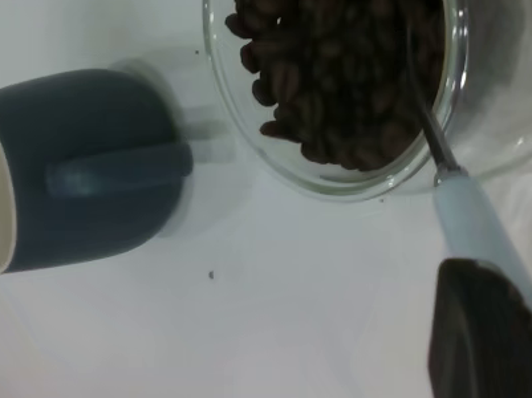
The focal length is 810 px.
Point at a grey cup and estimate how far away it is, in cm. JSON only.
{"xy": [73, 185], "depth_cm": 32.6}
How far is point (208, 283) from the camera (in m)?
0.39
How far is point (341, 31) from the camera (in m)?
0.21
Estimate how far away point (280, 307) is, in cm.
34.6
